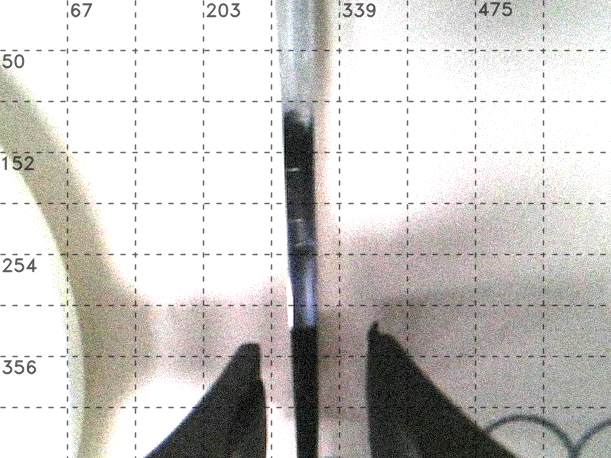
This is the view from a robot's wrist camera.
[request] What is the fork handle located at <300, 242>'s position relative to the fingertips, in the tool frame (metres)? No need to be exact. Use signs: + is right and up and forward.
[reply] (+0.00, +0.02, +0.02)
